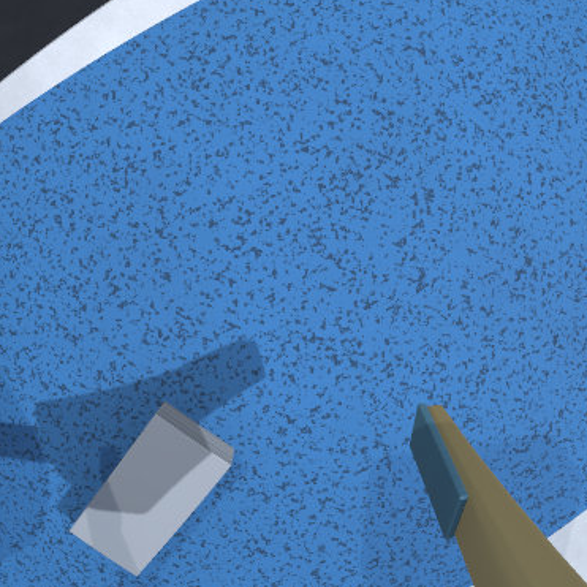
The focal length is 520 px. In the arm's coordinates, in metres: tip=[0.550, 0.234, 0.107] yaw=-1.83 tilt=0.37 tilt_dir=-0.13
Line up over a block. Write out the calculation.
Block: pixel (154, 489)
Spot straight below the gripper: (219, 371)
Error right in the image ≈ -0.022 m
Error up in the image ≈ -0.040 m
Image right, in the arm's axes = (cos(yaw), sin(yaw)) = (cos(-1.83), sin(-1.83)) = (-0.256, -0.967)
Image up, in the arm's axes = (-sin(yaw), cos(yaw)) = (0.967, -0.256)
Move = error right · image right + error up · image up = -0.022 · (-0.256, -0.967) + (-0.040) · (0.967, -0.256) = (-0.033, 0.032) m
Target = tip + move = (0.550, 0.234) + (-0.033, 0.032) = (0.517, 0.266) m
Distance to move = √((-0.033)² + 0.032²) = 0.046 m
Lined up before the move (within 0.02 m)? 0.046 ≥ 0.02, so no
